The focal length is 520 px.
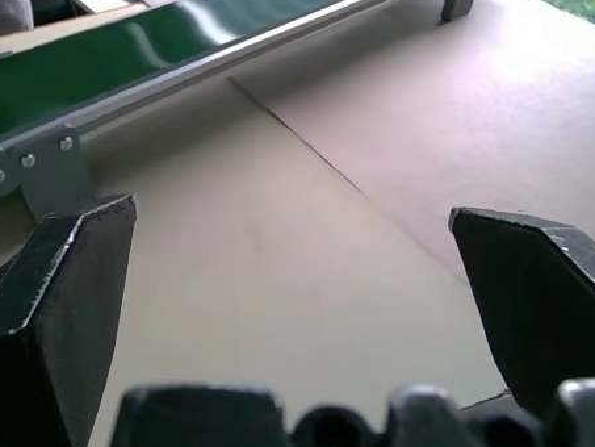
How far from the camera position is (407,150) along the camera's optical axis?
0.38 meters

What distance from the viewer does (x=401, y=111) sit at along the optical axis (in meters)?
0.42

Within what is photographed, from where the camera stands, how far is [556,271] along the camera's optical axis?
0.07 meters

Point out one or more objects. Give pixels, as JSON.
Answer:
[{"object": "conveyor", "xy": [149, 46]}]

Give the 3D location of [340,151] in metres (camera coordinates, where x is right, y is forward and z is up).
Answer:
(0.031, 0.375, 0.052)

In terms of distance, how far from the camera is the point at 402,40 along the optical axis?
508 mm

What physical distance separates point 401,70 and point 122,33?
0.25m

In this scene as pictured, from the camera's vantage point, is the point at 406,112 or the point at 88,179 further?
the point at 406,112

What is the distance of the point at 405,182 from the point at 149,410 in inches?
12.60

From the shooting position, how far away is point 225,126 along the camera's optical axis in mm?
387

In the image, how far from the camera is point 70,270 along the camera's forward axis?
0.220 feet

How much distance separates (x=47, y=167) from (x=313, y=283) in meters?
0.16

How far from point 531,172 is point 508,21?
27.0 centimetres

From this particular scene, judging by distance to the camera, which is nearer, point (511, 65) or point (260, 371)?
point (260, 371)

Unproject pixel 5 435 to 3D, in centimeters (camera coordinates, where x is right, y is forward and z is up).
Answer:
(-3.4, 6.0, -2.5)

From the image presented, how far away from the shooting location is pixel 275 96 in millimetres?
418

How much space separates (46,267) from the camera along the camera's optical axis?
0.07 m

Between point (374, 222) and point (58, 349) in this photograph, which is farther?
point (374, 222)
